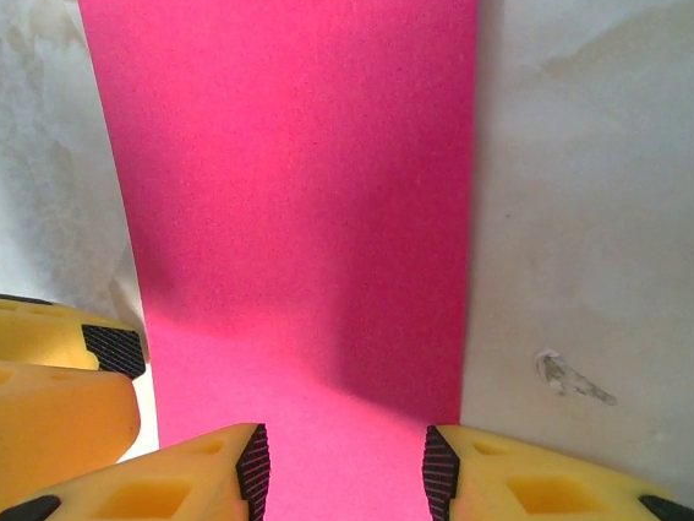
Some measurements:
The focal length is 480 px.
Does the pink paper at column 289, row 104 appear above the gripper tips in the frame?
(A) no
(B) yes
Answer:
(B)
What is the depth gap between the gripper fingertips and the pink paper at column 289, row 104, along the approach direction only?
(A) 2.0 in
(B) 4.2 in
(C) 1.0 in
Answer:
(C)
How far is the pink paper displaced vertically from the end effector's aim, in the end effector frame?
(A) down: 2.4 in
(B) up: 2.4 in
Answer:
(B)
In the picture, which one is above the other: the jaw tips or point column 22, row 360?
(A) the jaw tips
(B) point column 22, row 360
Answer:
(B)
